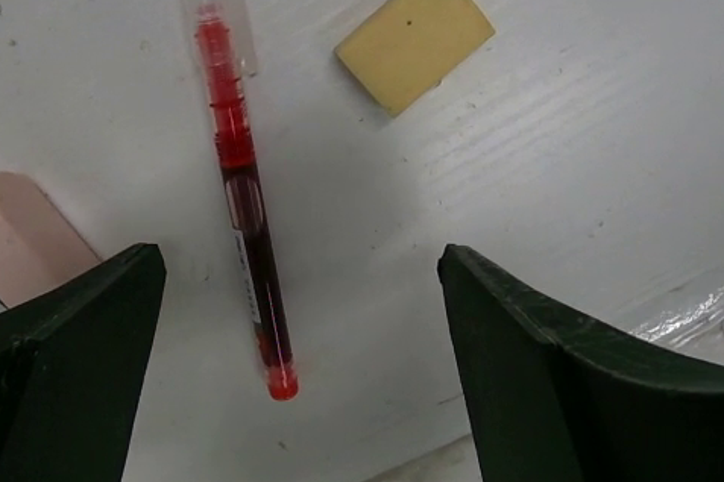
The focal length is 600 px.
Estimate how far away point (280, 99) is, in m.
0.154
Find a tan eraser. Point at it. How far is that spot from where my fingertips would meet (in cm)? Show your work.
Where the fingertips would meet: pixel (301, 256), depth ≈ 14.9 cm
Tan eraser: pixel (430, 25), depth ≈ 13.8 cm
Ahead = object depth - fingertip depth = 13.8 - 14.9 = -1.1 cm
Right of the fingertips ≈ 3.0 cm
Down from the fingertips ≈ -5.5 cm
Distance = sqrt(ahead^2 + right^2 + down^2) = sqrt((-1.1)^2 + 3.0^2 + (-5.5)^2) = 6.4 cm
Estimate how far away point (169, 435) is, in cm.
19.1
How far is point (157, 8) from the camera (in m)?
0.145
